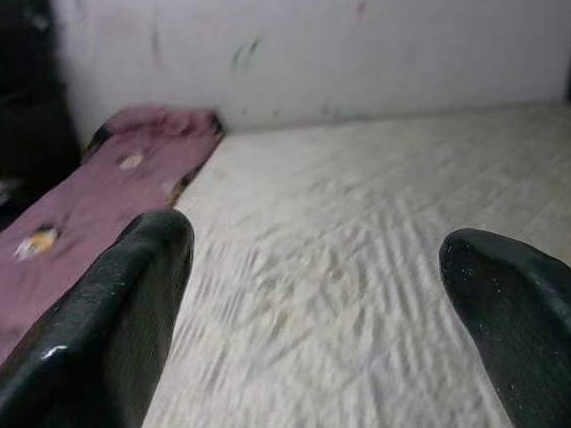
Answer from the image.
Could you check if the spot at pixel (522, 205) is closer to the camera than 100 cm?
yes

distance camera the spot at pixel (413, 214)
around 85.7 cm

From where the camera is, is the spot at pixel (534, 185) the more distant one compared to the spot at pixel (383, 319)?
yes

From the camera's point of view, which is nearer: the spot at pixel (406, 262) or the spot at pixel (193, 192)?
the spot at pixel (406, 262)

